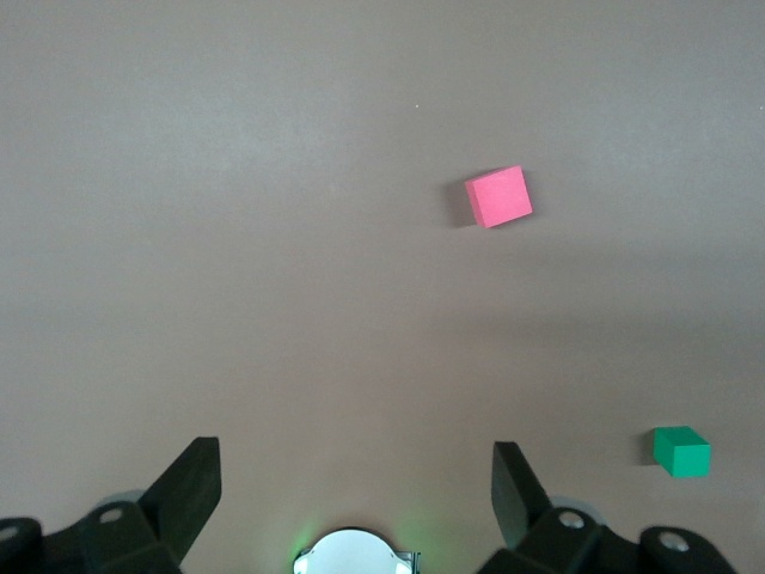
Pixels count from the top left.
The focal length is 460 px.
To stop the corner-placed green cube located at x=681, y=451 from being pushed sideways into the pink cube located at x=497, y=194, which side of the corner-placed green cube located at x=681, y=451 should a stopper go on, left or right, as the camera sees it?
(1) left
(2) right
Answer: 1
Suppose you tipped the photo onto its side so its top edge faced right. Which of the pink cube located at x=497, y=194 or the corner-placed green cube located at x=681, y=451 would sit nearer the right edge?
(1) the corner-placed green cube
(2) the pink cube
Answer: 2
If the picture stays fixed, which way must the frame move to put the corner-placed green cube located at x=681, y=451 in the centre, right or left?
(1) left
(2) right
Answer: 2
